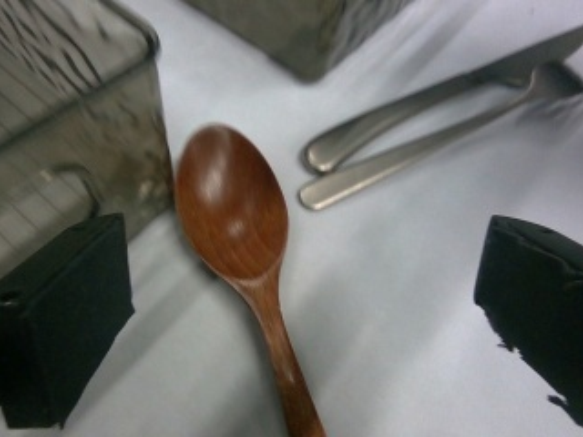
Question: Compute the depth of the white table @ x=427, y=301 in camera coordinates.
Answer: It's roughly 16 centimetres from the lens.

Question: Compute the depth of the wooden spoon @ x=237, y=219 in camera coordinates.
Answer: It's roughly 15 centimetres from the lens.

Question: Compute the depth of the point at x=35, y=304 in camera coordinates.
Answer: It's roughly 6 centimetres from the lens.

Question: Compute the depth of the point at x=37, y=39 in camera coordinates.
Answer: It's roughly 15 centimetres from the lens.

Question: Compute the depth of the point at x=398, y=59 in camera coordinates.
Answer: It's roughly 23 centimetres from the lens.

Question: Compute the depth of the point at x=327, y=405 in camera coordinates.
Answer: It's roughly 14 centimetres from the lens.

